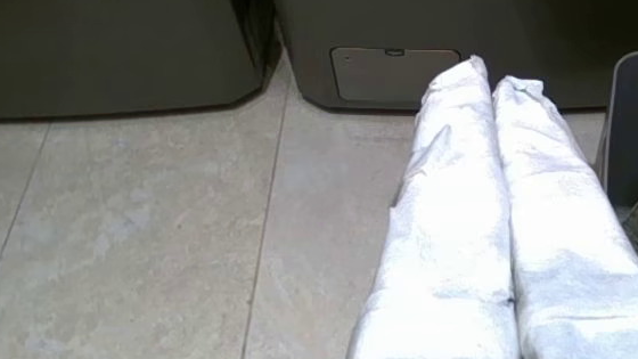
Prompt: Measure how far pixel [226, 111] and pixel [332, 32] are from each other. Answer in cm.
Response: About 24.4 cm apart.

Prompt: Any idea how far pixel [179, 14] is from pixel [62, 295], in cm?
Response: That's roughly 37.0 cm.

Prompt: Find the real distance, not the image one, between pixel [105, 46] and pixel [566, 5]. Answer in cm.
Response: Straight line: 55.5 cm.

Prompt: In this picture, how far from the camera is pixel [566, 5], in cm?
Response: About 79.4 cm.

Prompt: How far is pixel [332, 32] from where the picture was taken, in cm?
Response: I'd estimate 87.7 cm.

